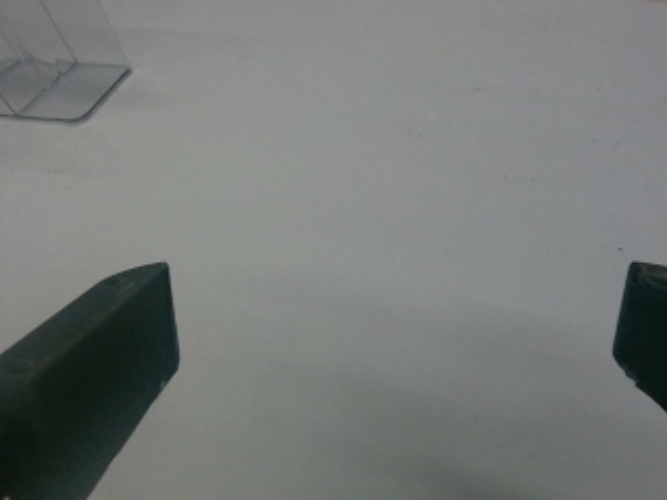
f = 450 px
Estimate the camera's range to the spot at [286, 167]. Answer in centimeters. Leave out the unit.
21.6
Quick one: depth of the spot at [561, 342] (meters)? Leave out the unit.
0.147
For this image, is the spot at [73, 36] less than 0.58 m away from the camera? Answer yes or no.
Yes
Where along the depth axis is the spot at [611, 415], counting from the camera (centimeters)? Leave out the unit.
13.2
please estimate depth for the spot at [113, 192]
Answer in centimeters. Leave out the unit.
21.8
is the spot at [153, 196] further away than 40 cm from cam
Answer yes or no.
No
